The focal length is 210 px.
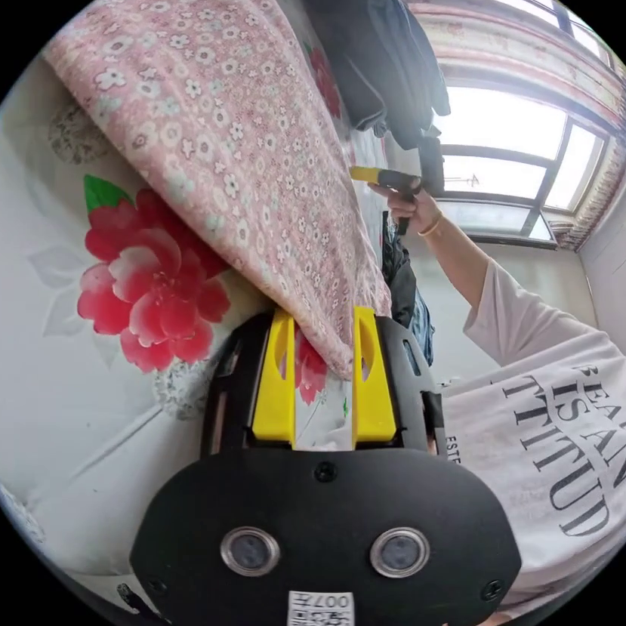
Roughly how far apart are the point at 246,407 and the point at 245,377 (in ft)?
0.04

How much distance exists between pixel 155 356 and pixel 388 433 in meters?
0.09

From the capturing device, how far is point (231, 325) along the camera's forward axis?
0.335 feet

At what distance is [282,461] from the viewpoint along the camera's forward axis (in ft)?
0.16

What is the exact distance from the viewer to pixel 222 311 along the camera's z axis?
9.6cm

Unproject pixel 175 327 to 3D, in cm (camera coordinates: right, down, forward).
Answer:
(-5.4, 0.6, 7.4)

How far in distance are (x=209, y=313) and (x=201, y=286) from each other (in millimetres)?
13

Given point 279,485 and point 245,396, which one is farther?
point 245,396

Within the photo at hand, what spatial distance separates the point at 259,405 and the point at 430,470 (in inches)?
2.31

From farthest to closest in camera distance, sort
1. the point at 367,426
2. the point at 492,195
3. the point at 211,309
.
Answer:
1. the point at 492,195
2. the point at 211,309
3. the point at 367,426

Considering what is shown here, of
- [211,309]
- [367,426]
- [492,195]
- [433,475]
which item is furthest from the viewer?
[492,195]

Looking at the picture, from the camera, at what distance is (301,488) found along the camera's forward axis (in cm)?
4.3

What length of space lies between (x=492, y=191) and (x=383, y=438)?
2.43 m

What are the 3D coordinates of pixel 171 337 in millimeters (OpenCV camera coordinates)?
(-55, 10, 73)

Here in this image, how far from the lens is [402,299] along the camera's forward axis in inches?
33.66

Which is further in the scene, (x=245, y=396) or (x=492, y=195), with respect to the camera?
(x=492, y=195)

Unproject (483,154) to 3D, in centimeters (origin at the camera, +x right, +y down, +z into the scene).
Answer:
(135.7, -129.3, 107.0)

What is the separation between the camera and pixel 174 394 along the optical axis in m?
0.07

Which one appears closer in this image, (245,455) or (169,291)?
(245,455)

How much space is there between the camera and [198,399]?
8.2 cm

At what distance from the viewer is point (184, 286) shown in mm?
78

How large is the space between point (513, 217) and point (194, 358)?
2.61 m

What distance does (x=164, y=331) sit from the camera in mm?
70
